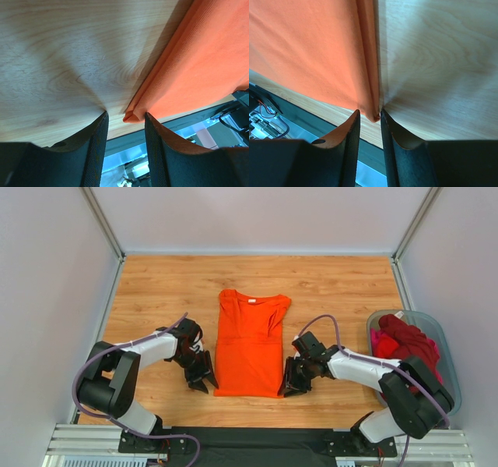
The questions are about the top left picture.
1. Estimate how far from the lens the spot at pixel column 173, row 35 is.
Depth: 0.088 metres.
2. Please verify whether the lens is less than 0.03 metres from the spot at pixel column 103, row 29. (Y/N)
N
